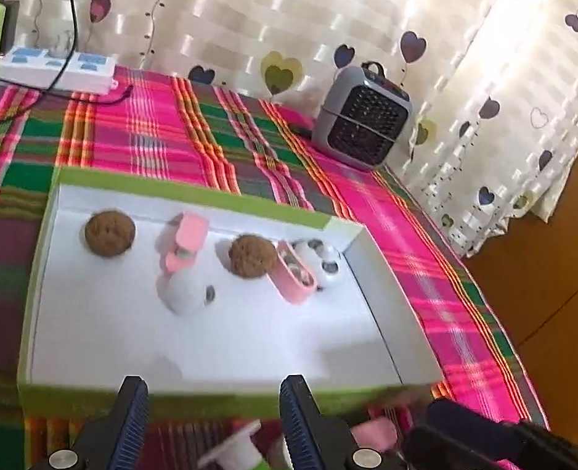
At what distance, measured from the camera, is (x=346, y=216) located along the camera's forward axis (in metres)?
0.40

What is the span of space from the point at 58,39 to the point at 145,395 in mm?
558

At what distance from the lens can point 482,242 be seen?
102.0cm

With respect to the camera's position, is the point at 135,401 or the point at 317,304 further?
the point at 317,304

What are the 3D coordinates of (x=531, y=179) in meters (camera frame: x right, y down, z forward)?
(0.661, -0.169, 0.870)

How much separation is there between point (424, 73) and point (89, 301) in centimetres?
68.9

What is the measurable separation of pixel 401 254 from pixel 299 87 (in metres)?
0.36

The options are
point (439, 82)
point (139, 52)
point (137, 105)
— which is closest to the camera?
point (137, 105)

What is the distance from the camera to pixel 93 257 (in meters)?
0.20

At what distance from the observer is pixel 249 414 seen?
167 mm

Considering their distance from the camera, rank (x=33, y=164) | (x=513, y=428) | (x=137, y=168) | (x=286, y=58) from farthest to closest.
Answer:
(x=286, y=58)
(x=137, y=168)
(x=33, y=164)
(x=513, y=428)

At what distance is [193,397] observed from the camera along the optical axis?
5.37 inches

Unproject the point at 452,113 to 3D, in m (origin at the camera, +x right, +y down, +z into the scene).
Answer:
(0.356, -0.264, 0.732)

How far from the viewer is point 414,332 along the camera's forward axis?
25.5 centimetres

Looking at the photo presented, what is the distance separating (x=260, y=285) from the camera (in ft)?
0.83

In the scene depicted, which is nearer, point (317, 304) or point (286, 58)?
point (317, 304)

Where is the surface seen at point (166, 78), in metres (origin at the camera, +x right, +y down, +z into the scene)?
(-0.160, -0.224, 0.482)

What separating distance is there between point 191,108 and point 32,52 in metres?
0.21

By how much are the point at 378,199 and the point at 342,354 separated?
28.6 centimetres

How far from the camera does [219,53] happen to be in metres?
0.54

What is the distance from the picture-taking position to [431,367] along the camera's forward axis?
0.767 feet

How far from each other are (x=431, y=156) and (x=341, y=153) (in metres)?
0.40
